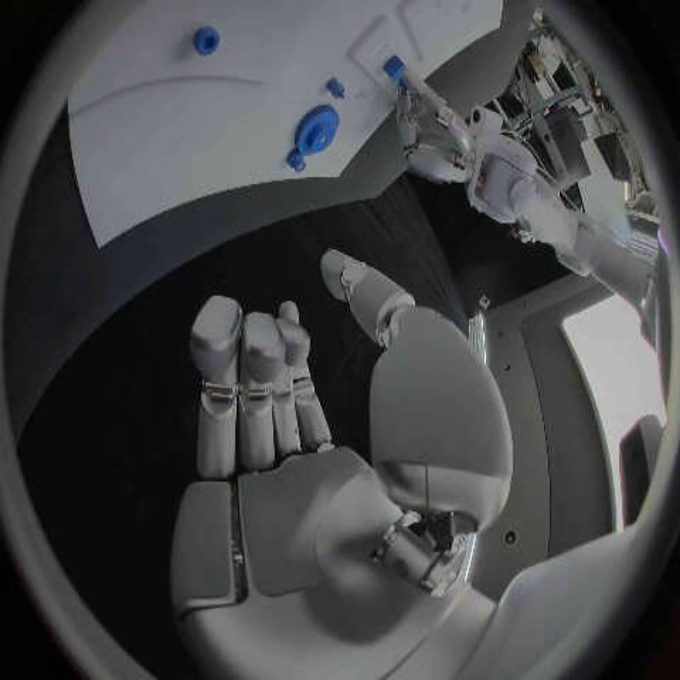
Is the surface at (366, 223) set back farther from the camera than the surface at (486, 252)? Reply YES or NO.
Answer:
NO
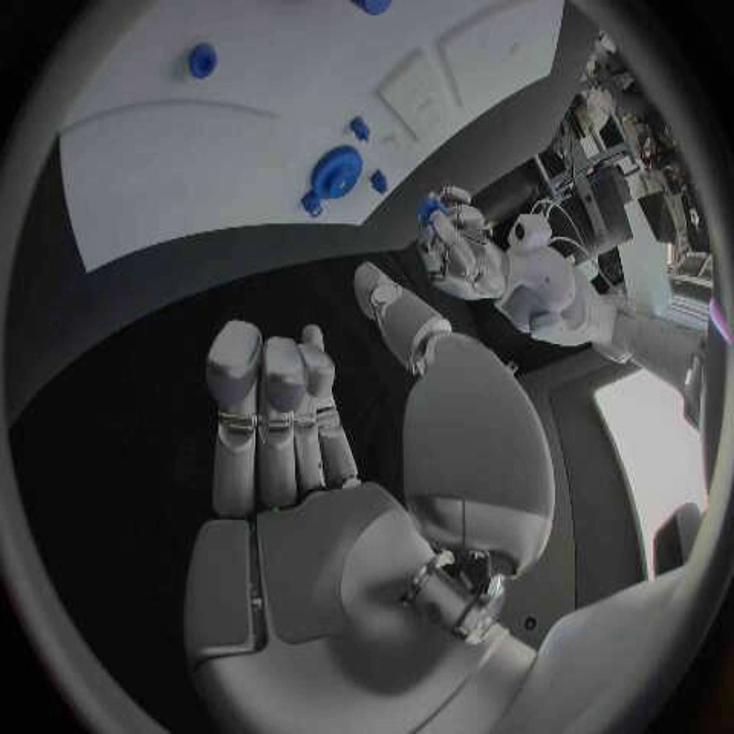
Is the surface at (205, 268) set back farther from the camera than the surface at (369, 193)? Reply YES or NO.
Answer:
NO
